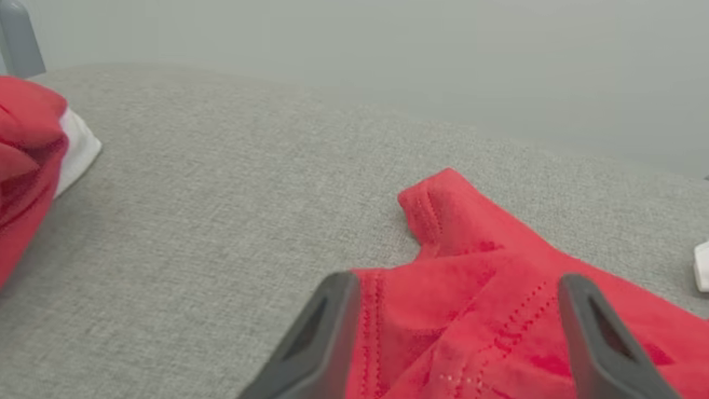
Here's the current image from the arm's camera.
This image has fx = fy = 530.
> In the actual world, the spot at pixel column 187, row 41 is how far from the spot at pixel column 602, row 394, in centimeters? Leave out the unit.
78.1
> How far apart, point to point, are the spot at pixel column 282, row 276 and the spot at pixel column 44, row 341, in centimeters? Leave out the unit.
7.9
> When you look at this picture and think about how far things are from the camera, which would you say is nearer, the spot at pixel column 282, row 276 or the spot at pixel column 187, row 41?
spot at pixel column 282, row 276
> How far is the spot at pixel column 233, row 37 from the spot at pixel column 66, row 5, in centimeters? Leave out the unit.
24.9
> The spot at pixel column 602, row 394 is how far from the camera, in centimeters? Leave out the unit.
7.1
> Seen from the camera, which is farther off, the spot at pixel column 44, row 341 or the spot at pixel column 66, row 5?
spot at pixel column 66, row 5
